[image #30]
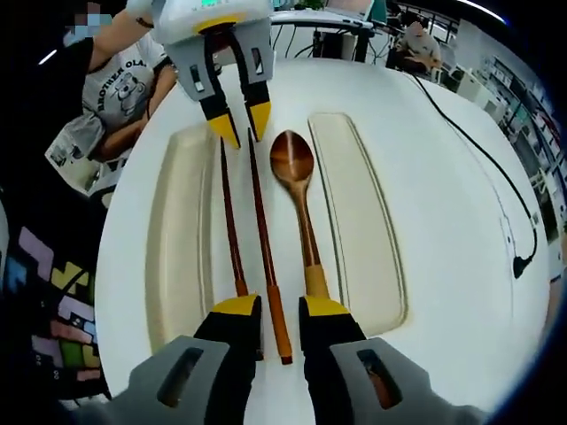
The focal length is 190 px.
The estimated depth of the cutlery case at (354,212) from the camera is 0.152 meters.
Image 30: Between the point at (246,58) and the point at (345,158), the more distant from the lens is the point at (345,158).
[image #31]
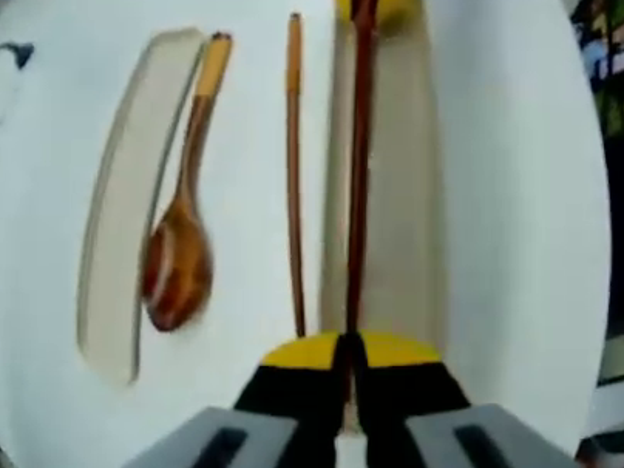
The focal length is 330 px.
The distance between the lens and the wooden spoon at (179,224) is 0.160 meters.
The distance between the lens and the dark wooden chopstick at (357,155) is 0.151 meters.
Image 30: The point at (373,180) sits 0.165 meters from the camera.
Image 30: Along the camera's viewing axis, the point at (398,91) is 0.260 meters out.
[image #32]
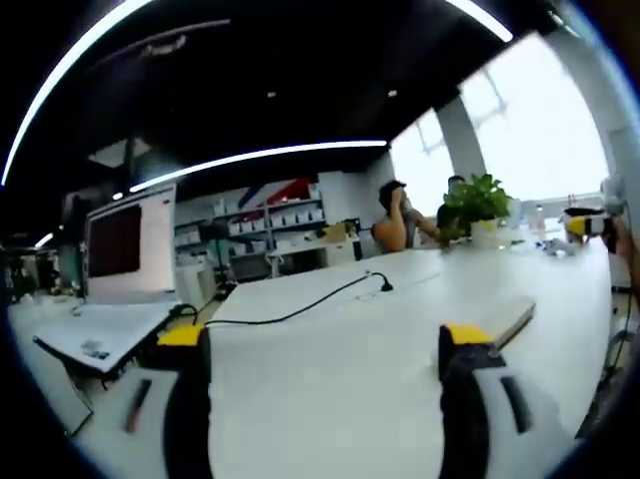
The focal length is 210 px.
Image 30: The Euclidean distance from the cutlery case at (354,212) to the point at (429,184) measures 0.111 meters.
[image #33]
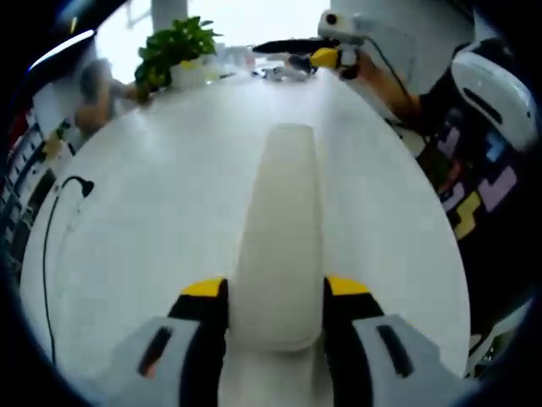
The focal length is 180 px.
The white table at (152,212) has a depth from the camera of 0.168 meters.
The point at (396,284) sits 0.112 meters from the camera.
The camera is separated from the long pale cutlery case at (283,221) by 0.117 meters.
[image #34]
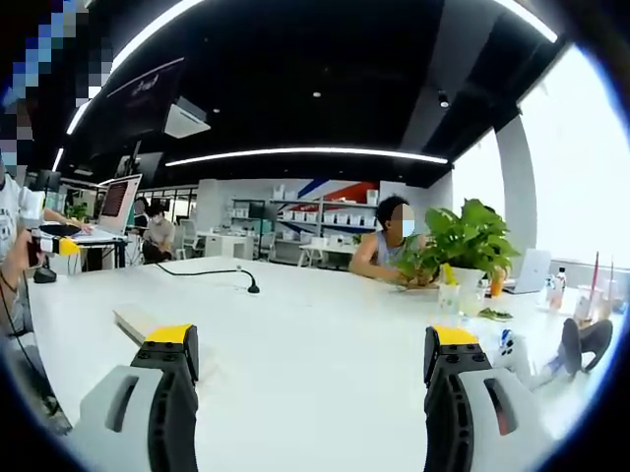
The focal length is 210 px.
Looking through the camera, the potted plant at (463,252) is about 0.527 meters away.
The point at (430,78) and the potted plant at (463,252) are 2.321 meters apart.
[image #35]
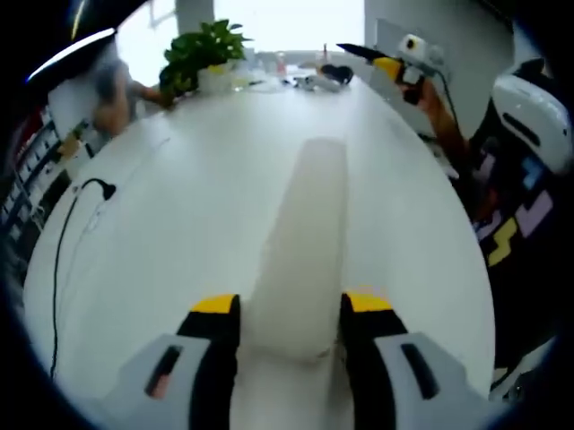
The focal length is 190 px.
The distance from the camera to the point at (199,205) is 0.202 meters.
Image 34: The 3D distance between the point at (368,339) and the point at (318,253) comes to 3.390 meters.
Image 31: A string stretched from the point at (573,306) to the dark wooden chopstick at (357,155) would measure 0.142 meters.
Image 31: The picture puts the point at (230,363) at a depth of 0.156 meters.
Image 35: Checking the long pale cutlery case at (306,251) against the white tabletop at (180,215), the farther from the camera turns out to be the white tabletop.
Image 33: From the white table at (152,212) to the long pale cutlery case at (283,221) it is 0.155 meters.
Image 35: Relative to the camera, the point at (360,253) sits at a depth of 0.155 meters.
